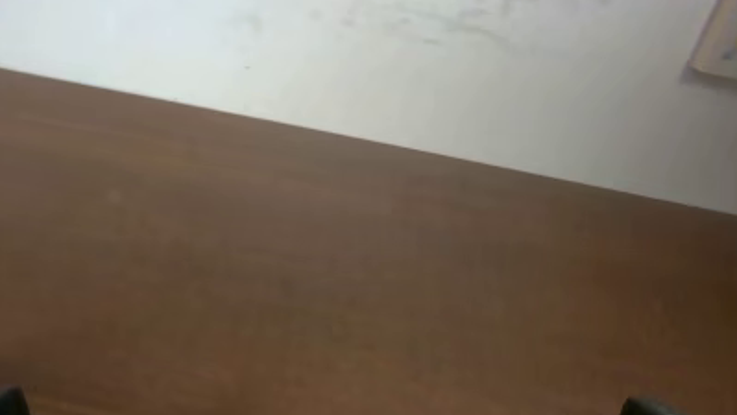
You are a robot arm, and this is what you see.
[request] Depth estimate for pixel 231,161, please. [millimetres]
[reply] It's 533 mm away.
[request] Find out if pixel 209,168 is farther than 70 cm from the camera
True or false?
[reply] False
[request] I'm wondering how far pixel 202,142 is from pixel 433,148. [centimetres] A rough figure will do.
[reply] Best guess: 24 cm.
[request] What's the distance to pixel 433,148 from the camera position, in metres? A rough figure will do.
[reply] That's 0.65 m.
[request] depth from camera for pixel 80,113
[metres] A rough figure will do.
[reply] Looks like 0.54 m.
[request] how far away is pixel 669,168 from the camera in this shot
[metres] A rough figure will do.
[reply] It's roughly 0.67 m from the lens.
